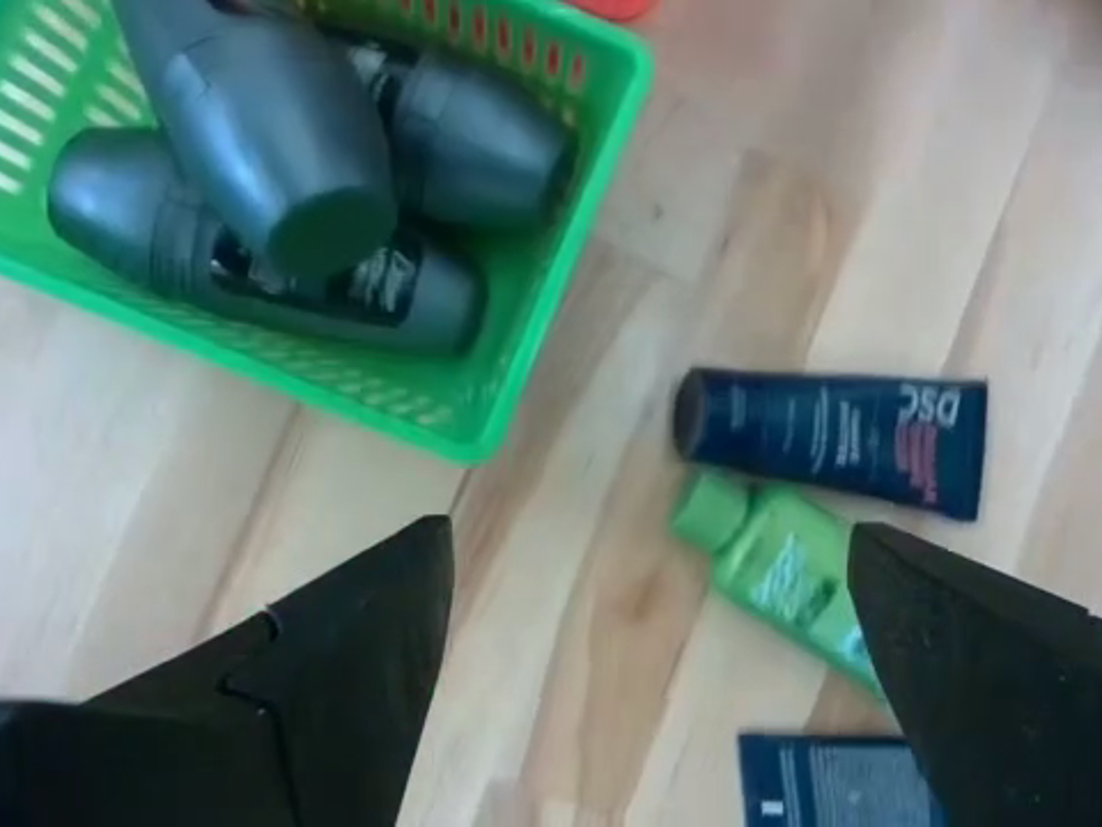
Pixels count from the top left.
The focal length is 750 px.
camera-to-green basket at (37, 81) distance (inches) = 7.4
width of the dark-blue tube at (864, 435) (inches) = 1.3
